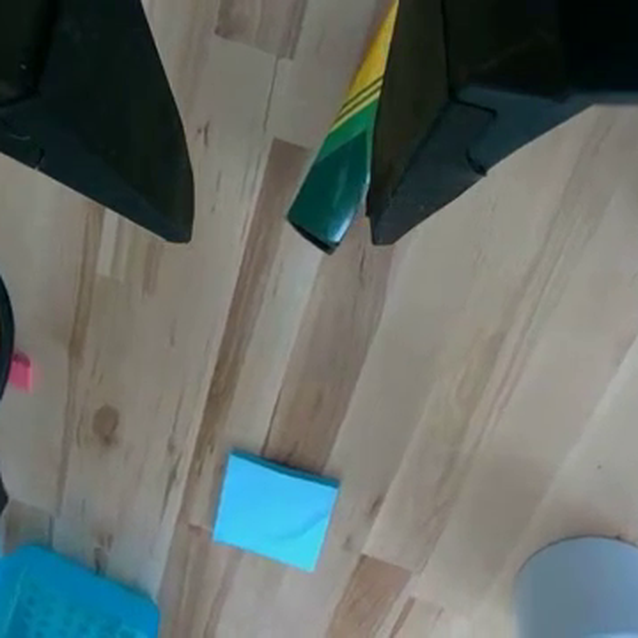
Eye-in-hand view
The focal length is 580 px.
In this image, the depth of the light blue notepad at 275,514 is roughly 16in.
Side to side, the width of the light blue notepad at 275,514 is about 3in.
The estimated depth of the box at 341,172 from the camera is 10in.
